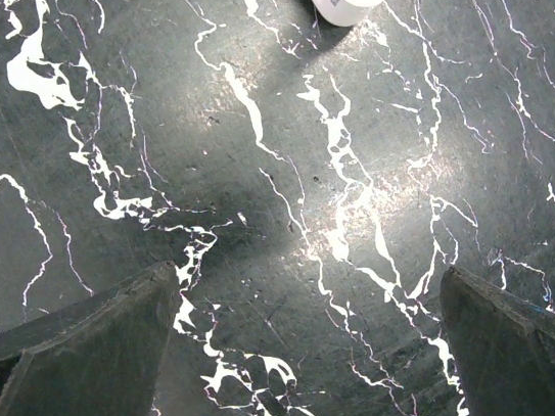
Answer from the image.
what depth is the point at column 326, row 354 at
A) 451 millimetres
B) 288 millimetres
Answer:
B
From the camera's point of view, is the point at column 80, row 317 or the point at column 231, row 398 farther away?
A) the point at column 80, row 317
B) the point at column 231, row 398
Answer:
B
What's the z-distance of the point at column 514, row 93 from the camera?
A) 521 millimetres
B) 286 millimetres
C) 1720 millimetres
D) 946 millimetres
Answer:
B
Tell me how far it is between the point at column 514, row 93 and the point at column 3, row 105.
A) 309 millimetres
B) 173 millimetres
C) 97 millimetres
Answer:
A
How far away does the point at column 320, row 295 sit from the point where this was shot?
A) 283 millimetres
B) 503 millimetres
Answer:
A
Depth to the point at column 3, row 105, please.
A) 248 millimetres
B) 135 millimetres
Answer:
A
